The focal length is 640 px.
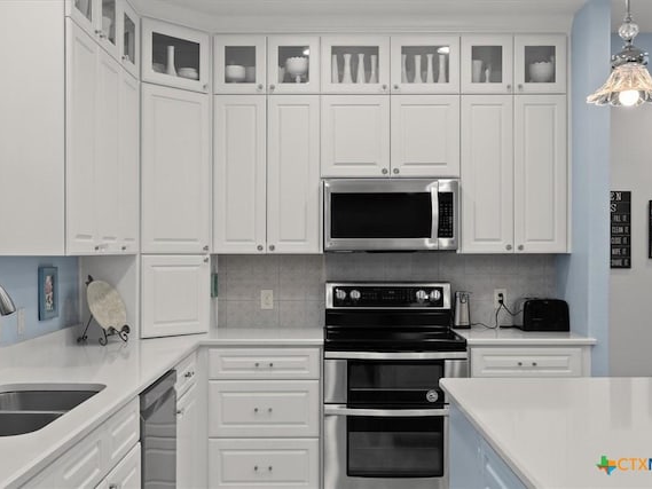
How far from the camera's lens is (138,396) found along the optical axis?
7.30ft

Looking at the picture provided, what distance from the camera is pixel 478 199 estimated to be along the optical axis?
3.67m

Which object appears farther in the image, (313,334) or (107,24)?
(313,334)

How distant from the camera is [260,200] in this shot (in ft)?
12.0

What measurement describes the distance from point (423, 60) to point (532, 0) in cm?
65

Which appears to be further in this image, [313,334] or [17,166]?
[313,334]

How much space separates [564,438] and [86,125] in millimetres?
2067

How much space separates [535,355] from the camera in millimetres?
3407

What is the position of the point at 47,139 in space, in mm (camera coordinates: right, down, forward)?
(-1026, -388, 2358)

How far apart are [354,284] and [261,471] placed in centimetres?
116

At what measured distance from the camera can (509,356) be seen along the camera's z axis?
341cm

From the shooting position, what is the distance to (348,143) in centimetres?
366

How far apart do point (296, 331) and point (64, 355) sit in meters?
1.31

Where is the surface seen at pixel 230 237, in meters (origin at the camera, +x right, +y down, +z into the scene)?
(-0.54, -0.04, 3.65)

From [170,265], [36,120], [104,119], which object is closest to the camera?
[36,120]

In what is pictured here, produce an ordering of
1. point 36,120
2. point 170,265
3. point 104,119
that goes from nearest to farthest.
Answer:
point 36,120 < point 104,119 < point 170,265

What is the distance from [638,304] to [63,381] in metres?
3.42

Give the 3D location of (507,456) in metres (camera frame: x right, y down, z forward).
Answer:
(0.39, 0.46, 1.39)

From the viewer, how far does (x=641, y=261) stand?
13.3 feet

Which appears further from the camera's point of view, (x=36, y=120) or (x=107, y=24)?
(x=107, y=24)

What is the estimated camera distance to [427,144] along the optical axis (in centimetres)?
366

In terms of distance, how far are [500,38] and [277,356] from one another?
2.20 meters

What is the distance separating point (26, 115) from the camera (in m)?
2.36
